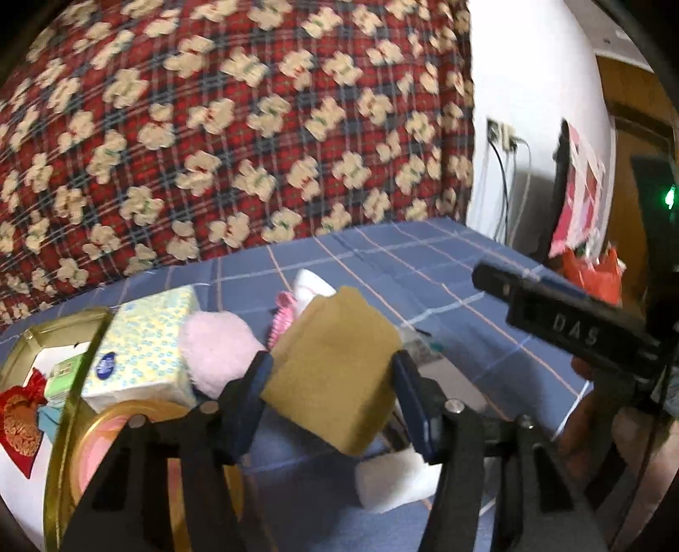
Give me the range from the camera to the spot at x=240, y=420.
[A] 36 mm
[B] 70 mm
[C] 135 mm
B
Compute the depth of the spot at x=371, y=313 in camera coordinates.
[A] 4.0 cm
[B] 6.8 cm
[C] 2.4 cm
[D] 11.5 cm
D
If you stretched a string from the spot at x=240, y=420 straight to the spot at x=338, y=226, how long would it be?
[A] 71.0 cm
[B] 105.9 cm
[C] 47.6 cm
C
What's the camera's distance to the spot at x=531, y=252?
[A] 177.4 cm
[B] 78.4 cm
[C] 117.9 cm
B
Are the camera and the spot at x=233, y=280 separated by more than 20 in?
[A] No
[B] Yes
A
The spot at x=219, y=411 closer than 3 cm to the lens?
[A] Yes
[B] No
B
